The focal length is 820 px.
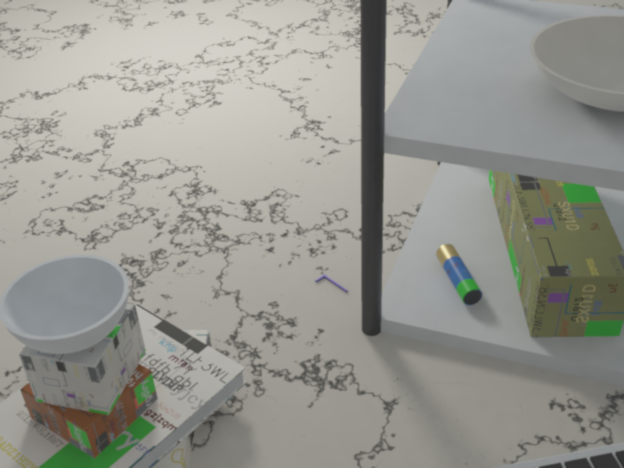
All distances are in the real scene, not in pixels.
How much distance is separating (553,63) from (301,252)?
0.294 m

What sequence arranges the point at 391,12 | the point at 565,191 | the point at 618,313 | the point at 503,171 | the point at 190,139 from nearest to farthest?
the point at 503,171 → the point at 618,313 → the point at 565,191 → the point at 190,139 → the point at 391,12

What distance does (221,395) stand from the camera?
616mm

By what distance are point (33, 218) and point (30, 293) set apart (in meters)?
0.322

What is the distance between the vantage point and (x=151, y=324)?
668mm

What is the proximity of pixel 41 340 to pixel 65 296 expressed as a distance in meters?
0.070

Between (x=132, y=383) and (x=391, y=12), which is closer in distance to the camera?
(x=132, y=383)

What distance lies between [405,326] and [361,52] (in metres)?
0.249

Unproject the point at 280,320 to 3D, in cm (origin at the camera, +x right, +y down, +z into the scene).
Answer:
(-2.8, 7.6, 71.6)

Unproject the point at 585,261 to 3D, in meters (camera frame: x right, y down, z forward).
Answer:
(0.214, 0.022, 0.640)

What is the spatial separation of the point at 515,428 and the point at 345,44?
27.47 inches

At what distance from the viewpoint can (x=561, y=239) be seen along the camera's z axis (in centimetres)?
66.3

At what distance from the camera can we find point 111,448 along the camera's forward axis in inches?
22.44

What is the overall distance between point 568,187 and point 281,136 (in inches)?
14.46

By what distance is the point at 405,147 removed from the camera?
58.2cm

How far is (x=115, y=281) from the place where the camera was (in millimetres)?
556

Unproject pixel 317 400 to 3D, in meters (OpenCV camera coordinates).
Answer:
(0.005, 0.131, 0.642)

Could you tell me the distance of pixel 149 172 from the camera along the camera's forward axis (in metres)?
0.915

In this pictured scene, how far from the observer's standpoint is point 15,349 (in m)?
0.700

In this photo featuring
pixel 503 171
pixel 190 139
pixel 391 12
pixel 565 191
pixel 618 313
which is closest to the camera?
pixel 503 171

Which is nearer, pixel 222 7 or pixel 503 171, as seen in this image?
pixel 503 171

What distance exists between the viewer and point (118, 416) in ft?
1.868
